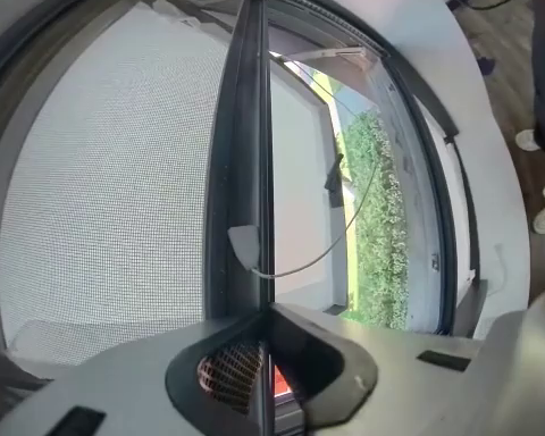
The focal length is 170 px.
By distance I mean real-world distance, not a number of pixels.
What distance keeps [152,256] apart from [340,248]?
508 mm

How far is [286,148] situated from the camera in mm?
465

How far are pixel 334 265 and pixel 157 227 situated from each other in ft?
1.648

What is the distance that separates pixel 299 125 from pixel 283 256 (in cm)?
42.5

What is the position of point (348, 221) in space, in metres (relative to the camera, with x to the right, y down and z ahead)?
(0.252, 0.013, 0.547)

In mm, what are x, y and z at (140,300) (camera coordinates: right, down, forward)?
(-190, 119, 196)

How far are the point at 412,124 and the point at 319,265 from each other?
1.545 feet

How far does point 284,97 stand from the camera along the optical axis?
50.2cm

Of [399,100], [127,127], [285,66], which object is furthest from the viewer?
[285,66]

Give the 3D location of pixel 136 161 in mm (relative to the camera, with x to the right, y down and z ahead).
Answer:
(-208, -87, 216)

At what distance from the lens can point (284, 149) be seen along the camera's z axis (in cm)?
45.6

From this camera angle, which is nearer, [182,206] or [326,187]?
[182,206]

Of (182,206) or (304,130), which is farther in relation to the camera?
(304,130)

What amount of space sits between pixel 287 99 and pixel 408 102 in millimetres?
372

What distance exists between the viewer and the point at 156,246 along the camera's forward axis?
22.5 centimetres

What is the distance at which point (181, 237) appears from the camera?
249 millimetres

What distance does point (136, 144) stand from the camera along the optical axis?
217mm

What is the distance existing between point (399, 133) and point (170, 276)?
64.5 centimetres

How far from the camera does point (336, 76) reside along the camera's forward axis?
0.570 meters

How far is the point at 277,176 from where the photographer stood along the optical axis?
16.57 inches

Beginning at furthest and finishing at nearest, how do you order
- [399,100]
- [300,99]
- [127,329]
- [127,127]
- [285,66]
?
[300,99], [285,66], [399,100], [127,127], [127,329]

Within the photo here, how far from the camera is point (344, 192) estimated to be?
0.566m

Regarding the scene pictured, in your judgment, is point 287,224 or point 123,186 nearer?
point 123,186
